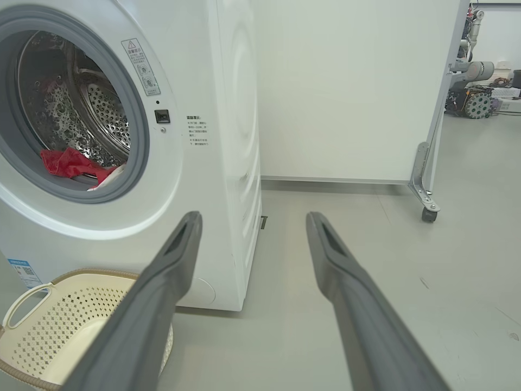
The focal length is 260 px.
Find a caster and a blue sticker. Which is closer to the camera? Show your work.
Caster: pixel (428, 215), depth ~ 93.6 cm
Blue sticker: pixel (20, 265), depth ~ 68.9 cm
Comparison: 68.9 < 93.6
Closer to the camera: blue sticker
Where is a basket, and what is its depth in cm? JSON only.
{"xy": [35, 348], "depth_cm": 54.6}
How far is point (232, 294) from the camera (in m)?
0.619
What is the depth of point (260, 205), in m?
1.007
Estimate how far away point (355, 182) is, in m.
1.121
